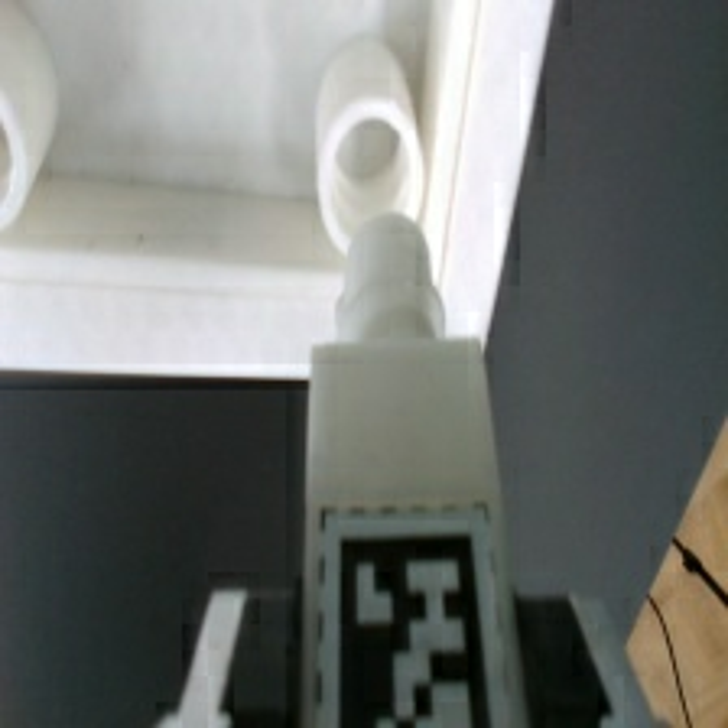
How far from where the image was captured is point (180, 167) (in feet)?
0.584

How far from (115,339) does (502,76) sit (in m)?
0.132

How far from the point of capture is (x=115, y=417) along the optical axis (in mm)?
219

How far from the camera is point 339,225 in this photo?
163mm

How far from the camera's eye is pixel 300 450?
238 millimetres

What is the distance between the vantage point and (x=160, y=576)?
0.260 meters

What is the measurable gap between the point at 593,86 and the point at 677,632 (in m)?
1.913

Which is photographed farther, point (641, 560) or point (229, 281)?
point (641, 560)

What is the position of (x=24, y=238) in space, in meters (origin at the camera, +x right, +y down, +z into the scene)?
(-0.106, -0.021, 0.159)

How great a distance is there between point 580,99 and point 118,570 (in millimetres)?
239

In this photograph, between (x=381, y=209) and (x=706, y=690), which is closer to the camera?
(x=381, y=209)

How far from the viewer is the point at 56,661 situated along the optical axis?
0.276m

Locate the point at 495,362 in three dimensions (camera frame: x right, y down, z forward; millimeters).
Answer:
(57, 1, 231)

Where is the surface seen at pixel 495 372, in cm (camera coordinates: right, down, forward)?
(5.7, 0.4, 23.3)

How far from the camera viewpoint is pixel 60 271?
161 mm

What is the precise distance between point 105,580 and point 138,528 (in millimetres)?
29

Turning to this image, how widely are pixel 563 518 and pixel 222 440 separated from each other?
0.179 metres

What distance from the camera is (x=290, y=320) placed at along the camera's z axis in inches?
6.87

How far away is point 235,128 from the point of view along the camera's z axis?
17.5 cm

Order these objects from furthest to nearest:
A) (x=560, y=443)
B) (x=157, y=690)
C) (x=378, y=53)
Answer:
(x=157, y=690) > (x=560, y=443) > (x=378, y=53)

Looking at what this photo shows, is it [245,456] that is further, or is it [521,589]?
[521,589]

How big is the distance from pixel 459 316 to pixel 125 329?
11.3cm

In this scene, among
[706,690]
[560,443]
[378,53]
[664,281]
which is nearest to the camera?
[378,53]
